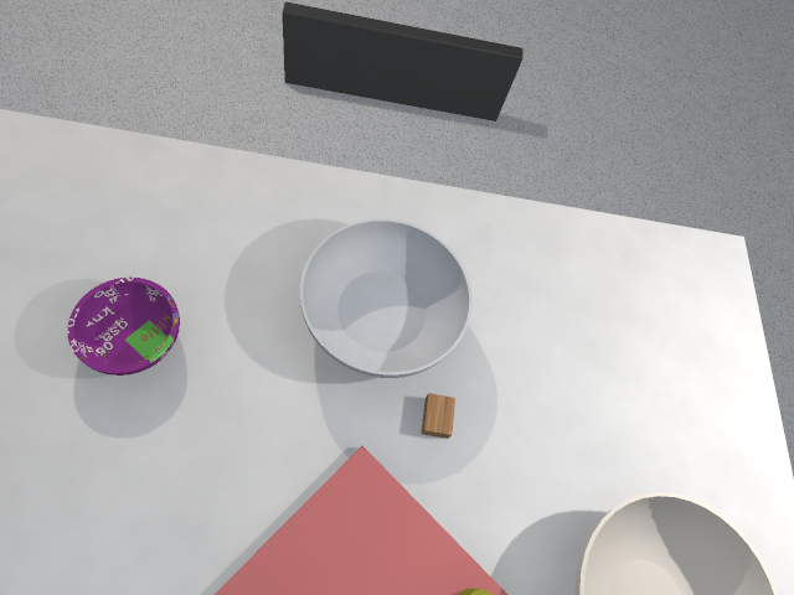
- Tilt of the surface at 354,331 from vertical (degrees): 89°
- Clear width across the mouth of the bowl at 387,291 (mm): 141 millimetres
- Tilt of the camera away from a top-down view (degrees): 27°
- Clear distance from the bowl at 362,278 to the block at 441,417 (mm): 19 millimetres
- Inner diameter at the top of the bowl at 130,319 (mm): 73 millimetres
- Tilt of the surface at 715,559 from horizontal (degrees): 52°
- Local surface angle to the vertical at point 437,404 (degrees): 90°
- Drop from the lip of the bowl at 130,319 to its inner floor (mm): 20 millimetres
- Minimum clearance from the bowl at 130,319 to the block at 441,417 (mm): 209 millimetres
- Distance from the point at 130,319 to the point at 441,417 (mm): 269 millimetres
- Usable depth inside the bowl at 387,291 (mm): 38 millimetres
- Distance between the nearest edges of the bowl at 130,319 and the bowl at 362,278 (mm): 98 millimetres
